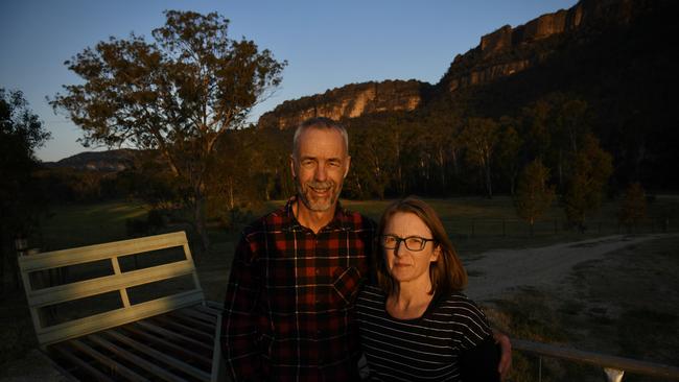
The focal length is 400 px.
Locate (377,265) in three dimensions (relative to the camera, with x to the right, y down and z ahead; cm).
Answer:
(20, 39, 210)

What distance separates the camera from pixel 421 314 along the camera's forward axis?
1.85 meters

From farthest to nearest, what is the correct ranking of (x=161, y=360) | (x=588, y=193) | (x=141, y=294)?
(x=588, y=193), (x=141, y=294), (x=161, y=360)

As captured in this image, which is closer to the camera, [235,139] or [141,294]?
[141,294]

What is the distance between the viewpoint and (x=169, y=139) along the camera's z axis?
63.8ft

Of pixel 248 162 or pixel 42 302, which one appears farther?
pixel 248 162

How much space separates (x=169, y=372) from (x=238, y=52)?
63.6 feet

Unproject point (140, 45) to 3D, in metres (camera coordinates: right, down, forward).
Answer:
(-9.47, -6.94, 19.25)

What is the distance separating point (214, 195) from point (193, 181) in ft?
6.58

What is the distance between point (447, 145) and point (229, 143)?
5471 centimetres

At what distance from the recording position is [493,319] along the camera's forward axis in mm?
7543

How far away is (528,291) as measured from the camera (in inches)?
395

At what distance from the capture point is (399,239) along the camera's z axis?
1.91 meters

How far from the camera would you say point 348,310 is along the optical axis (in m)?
2.13

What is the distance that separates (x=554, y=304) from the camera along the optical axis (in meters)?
9.05

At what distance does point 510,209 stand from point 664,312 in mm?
35136

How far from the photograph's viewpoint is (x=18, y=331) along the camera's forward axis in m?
6.34

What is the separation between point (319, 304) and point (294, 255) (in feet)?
0.94

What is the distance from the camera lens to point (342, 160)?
212cm

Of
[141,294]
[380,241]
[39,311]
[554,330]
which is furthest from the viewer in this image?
[141,294]

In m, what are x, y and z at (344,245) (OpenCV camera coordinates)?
(0.03, 0.30, 2.19)

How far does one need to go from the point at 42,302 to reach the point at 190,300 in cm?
173

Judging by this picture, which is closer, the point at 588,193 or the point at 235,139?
the point at 235,139
